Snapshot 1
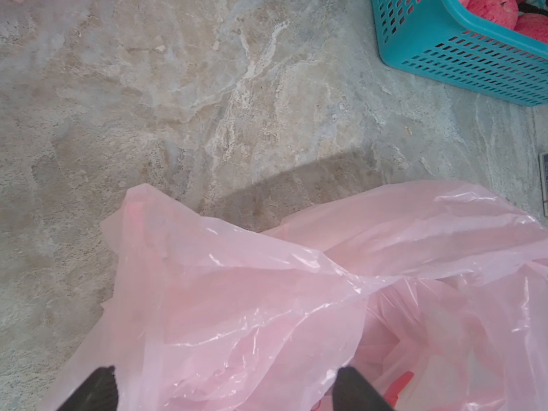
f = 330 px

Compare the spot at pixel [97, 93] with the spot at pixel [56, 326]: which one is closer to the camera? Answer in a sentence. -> The spot at pixel [56, 326] is in front.
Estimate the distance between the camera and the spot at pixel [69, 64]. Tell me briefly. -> 22.6cm from the camera.
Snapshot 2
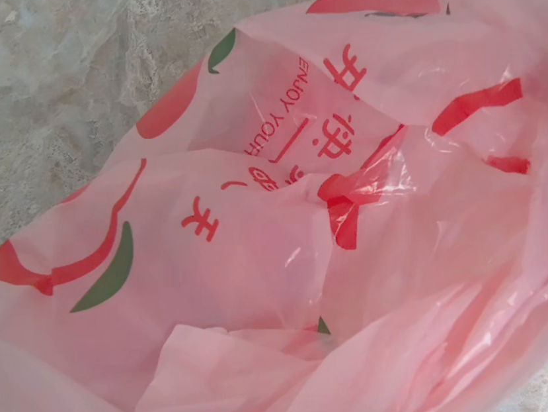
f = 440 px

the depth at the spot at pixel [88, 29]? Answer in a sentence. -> The depth is 29.5cm.
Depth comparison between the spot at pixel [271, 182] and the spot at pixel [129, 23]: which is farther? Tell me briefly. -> Looks like the spot at pixel [129, 23].
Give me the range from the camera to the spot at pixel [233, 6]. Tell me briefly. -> Somewhere near 28.5cm.
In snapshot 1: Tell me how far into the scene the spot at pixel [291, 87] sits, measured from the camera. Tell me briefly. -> Maybe 32.4cm.
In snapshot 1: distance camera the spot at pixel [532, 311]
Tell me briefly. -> Depth: 25.1cm.
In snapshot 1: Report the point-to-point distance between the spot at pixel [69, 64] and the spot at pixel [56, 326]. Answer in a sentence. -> That's roughly 17.6cm.
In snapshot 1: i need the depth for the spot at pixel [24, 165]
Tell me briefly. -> Approximately 20.1cm.
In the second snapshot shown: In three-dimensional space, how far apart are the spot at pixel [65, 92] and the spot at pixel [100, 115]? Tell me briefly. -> Around 2.5cm.
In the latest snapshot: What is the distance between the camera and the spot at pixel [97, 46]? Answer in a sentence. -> It's roughly 29.1cm from the lens.
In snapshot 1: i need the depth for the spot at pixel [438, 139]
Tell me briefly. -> 41.1cm, roughly.
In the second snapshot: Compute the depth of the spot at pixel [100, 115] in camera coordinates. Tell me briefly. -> Somewhere near 28.0cm.
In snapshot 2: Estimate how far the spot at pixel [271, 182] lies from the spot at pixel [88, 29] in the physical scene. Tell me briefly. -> approx 17.5cm
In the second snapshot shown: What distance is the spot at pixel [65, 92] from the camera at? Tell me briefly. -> Around 28.6cm.
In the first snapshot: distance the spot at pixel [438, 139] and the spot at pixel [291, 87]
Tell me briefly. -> 19.7cm
